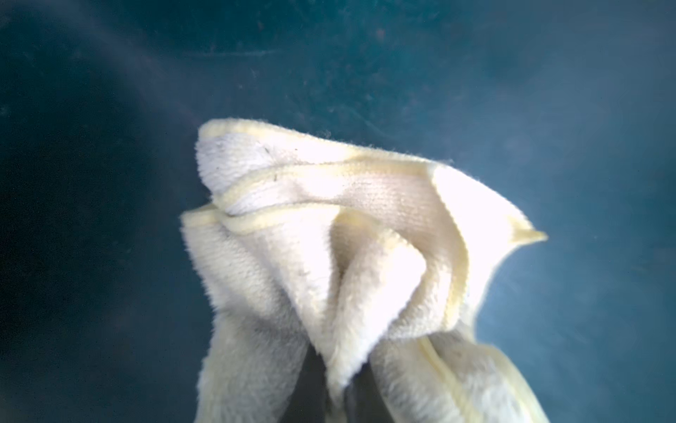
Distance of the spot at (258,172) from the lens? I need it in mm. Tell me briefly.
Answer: 84 mm from the camera.
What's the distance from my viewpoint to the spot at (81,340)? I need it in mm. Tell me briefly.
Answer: The depth is 100 mm.
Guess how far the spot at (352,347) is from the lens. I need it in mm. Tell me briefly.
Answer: Its depth is about 68 mm.
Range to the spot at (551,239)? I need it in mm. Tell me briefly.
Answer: 110 mm, roughly.
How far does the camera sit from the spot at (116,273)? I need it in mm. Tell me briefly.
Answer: Roughly 101 mm from the viewpoint.
